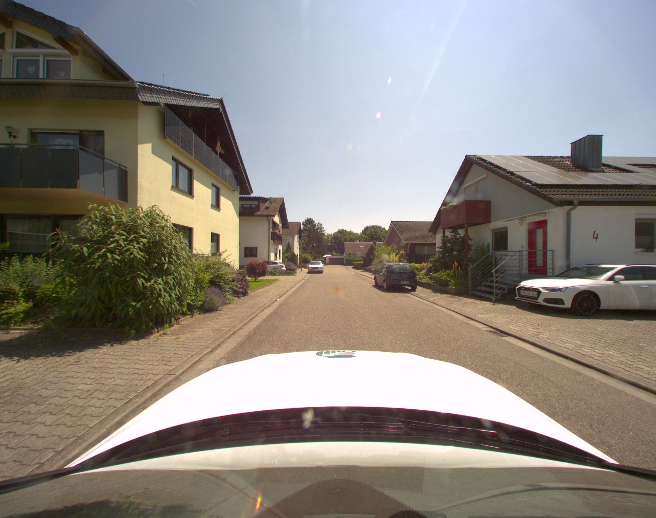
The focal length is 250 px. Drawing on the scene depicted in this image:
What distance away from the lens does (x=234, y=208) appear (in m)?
17.2

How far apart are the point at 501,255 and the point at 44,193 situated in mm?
17095

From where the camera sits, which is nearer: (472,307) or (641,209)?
(472,307)

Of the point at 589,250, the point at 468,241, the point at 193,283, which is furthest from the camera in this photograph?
the point at 468,241

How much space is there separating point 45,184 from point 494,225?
660 inches

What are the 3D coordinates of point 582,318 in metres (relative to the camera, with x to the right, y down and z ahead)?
(6.34, 1.52, 6.24)

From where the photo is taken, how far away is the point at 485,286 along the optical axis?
11083 millimetres

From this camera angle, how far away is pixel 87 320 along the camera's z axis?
503cm

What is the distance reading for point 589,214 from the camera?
8950 millimetres

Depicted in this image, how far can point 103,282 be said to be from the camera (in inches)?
178

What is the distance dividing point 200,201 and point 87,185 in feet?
18.9

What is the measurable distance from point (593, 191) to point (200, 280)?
1401 cm

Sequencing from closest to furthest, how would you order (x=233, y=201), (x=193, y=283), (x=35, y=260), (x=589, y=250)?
(x=193, y=283), (x=35, y=260), (x=589, y=250), (x=233, y=201)

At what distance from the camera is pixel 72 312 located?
4.63m

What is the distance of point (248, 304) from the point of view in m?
8.06

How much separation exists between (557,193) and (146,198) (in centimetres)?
1468

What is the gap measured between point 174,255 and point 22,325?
3.04m

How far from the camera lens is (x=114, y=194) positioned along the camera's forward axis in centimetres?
782

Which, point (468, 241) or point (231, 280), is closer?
point (231, 280)

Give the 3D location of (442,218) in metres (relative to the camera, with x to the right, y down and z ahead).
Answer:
(6.75, -2.38, 15.13)

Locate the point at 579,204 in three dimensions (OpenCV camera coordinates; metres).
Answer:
(9.01, -1.89, 8.94)

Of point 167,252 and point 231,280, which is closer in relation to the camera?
point 167,252

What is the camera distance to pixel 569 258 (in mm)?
8868
